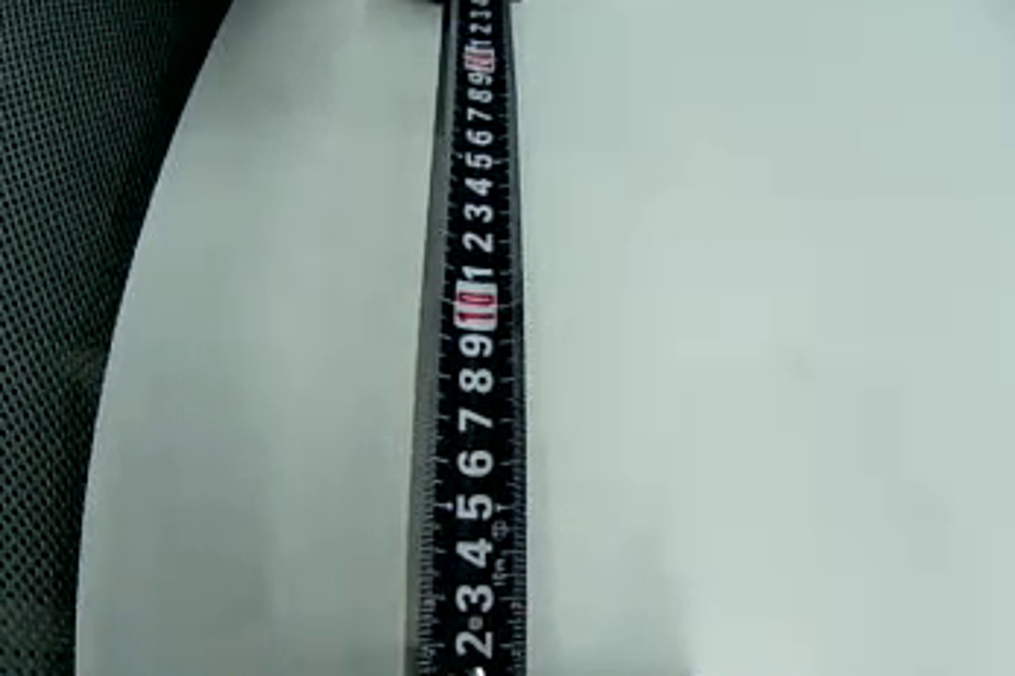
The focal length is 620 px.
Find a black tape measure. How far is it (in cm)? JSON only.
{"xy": [469, 548], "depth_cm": 13.3}
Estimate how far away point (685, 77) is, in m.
0.191
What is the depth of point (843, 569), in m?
0.133
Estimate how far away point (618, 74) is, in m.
0.193
